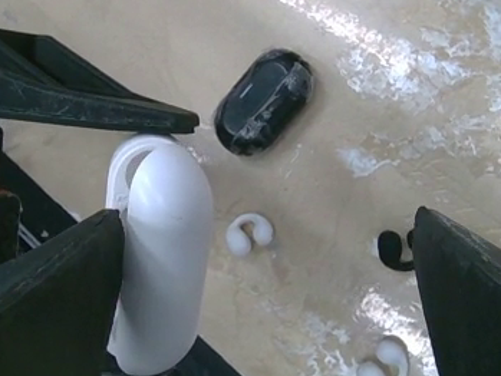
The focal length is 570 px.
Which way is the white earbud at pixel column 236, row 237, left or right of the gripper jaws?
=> left
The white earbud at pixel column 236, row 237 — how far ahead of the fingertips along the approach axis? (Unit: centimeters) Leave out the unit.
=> 8.8
